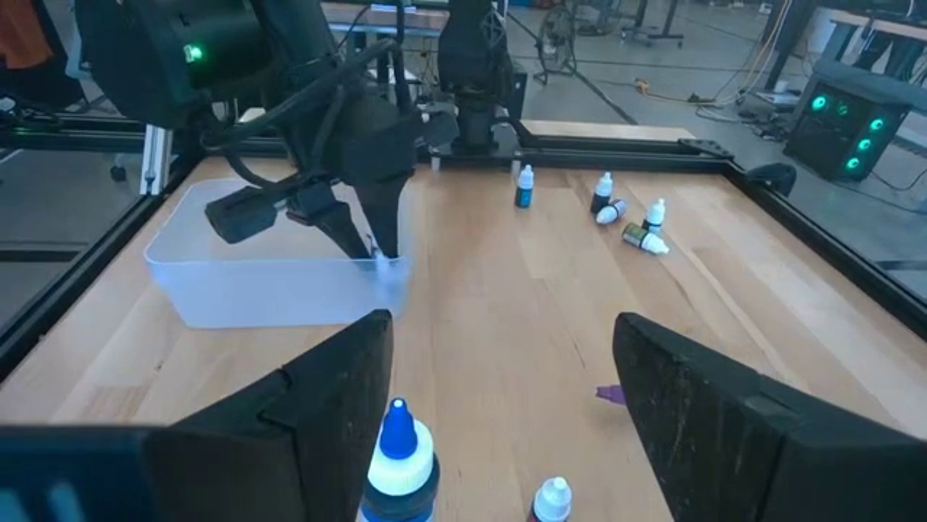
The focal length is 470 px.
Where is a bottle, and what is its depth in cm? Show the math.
Location: (645, 239)
Endpoints: (624, 229), (668, 251)
Size in the image = √((668 − 624)² + (251 − 229)²) = 49 px
True size ≈ 4.9 cm
Depth = focal length × true size / size in the image = 470 × 4.9 / 49 = 47.0 cm
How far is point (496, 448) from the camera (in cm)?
29.3
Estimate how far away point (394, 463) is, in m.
0.178
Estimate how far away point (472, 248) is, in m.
0.470
